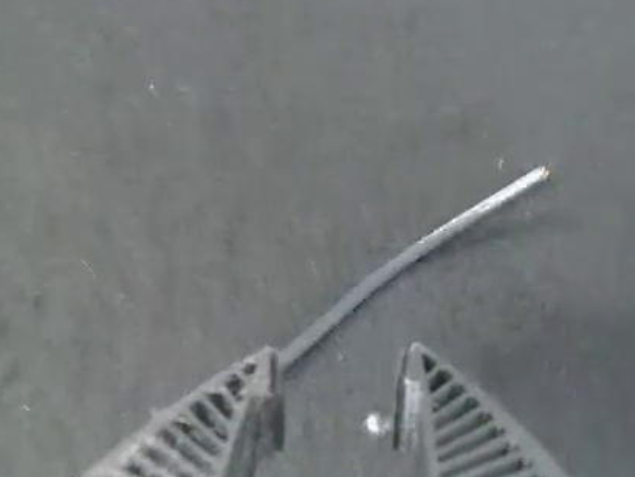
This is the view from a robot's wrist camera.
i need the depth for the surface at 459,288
0.213 m
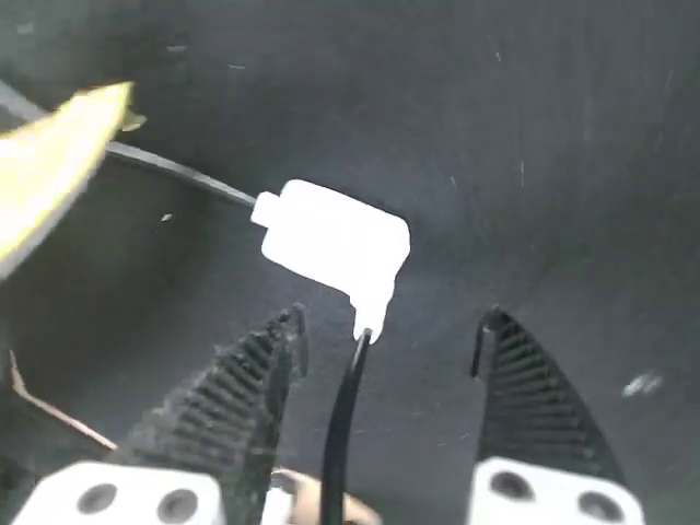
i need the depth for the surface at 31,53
0.166 m
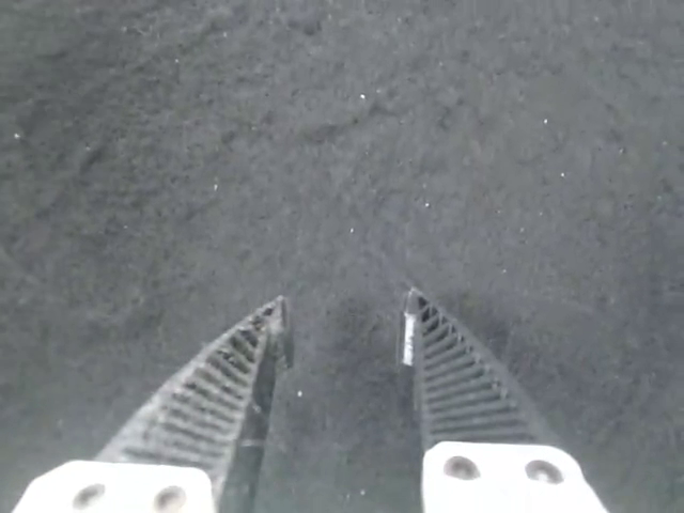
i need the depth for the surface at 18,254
0.144 m
